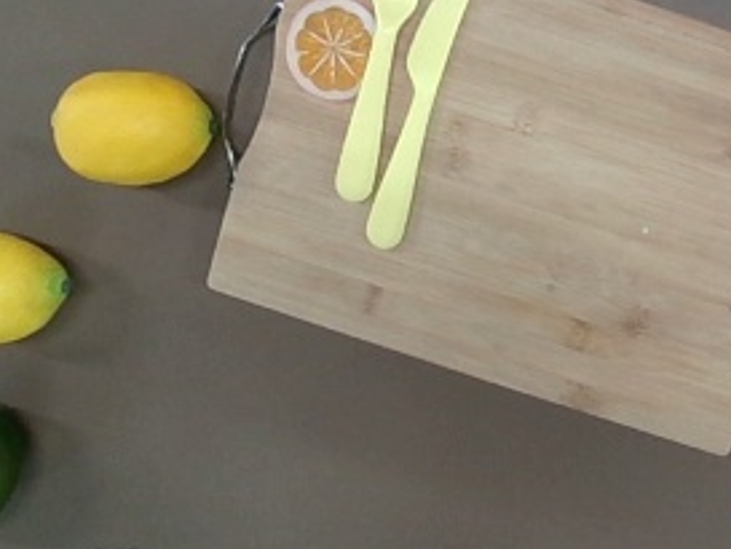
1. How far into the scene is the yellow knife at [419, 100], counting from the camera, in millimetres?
Approx. 586 millimetres.
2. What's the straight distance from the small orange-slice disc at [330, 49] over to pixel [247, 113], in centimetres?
Approx. 7 centimetres.
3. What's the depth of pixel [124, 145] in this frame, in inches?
Approx. 23 inches.
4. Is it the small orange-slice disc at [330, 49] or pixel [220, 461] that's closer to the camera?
The small orange-slice disc at [330, 49].
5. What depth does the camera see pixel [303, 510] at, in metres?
Approx. 0.68 metres.
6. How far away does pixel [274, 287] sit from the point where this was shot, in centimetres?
Approx. 63 centimetres.
